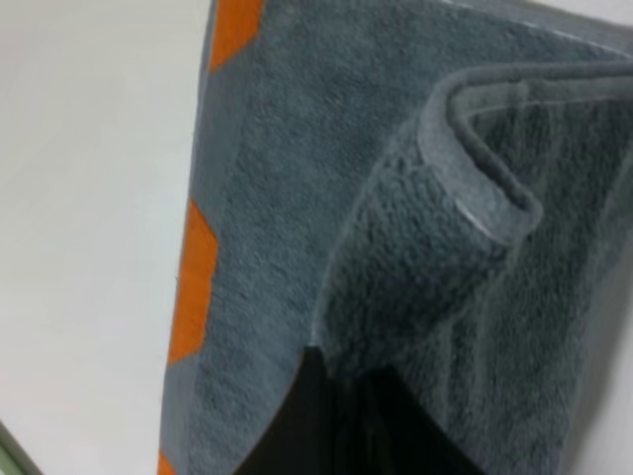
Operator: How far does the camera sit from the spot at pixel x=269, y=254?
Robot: 0.277 meters
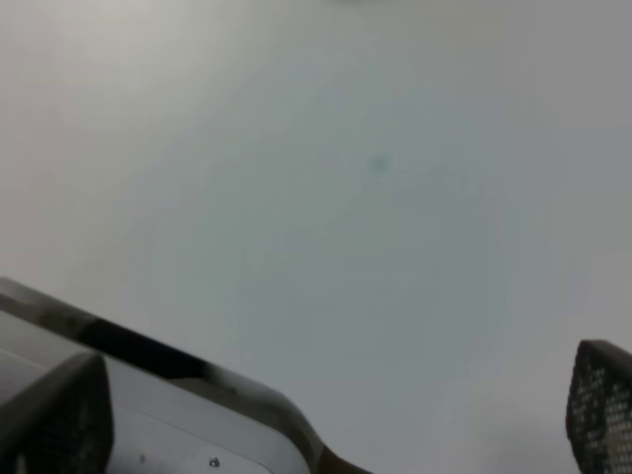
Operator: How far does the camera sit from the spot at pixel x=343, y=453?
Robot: 0.380 meters
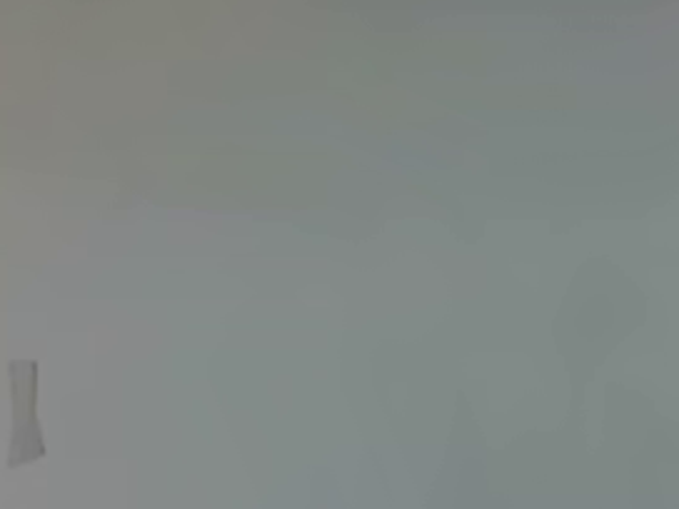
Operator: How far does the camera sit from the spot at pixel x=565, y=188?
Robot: 0.520 meters
